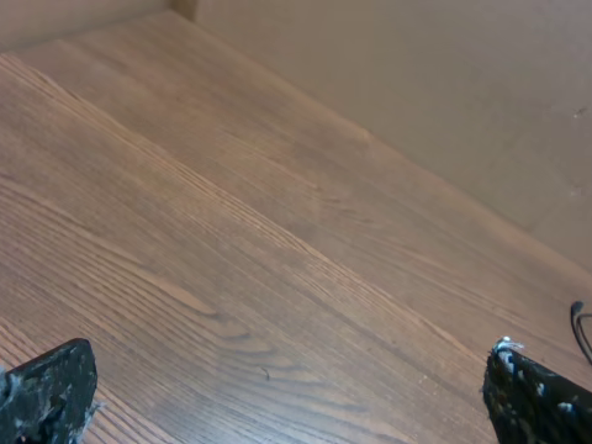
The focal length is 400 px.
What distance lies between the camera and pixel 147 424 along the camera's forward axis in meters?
0.331

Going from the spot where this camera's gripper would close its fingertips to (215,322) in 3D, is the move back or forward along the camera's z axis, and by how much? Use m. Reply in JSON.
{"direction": "forward", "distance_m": 0.319}

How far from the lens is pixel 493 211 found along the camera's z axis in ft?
2.620

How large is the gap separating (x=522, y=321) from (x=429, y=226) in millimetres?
200

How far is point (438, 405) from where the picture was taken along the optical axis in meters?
0.453

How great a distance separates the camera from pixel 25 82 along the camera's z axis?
1.747 ft

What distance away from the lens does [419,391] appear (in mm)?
455

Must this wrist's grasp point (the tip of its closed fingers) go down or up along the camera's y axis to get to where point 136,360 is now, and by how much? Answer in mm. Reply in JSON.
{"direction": "down", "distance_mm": 91}

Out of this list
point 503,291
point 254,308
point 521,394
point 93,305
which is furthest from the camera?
point 503,291

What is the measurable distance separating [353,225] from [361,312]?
14.9cm

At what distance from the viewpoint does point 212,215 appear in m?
0.508

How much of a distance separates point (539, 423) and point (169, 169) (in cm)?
51.4

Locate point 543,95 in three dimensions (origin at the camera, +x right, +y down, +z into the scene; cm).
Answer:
(41.7, -21.3, 67.1)

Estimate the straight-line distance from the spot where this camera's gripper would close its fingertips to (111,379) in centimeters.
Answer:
31.0

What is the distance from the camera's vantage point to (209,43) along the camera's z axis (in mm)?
797

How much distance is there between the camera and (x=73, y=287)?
1.251ft

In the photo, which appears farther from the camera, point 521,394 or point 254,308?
point 254,308

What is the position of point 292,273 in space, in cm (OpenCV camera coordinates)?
(-0.4, 6.3, 49.5)

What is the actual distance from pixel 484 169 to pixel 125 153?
25.20 inches

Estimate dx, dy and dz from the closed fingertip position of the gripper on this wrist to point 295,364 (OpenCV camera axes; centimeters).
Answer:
(0.0, 11.5, 32.2)

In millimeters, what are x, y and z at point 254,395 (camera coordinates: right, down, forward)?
(-39, 165, 381)

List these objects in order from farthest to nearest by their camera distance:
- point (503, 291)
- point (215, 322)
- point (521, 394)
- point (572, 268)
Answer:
point (572, 268) > point (503, 291) > point (215, 322) > point (521, 394)

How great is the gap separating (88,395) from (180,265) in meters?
0.359

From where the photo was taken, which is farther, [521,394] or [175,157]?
[175,157]

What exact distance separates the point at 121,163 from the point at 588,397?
0.524m

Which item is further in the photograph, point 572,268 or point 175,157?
point 572,268

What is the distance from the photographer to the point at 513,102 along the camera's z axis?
27.29 inches
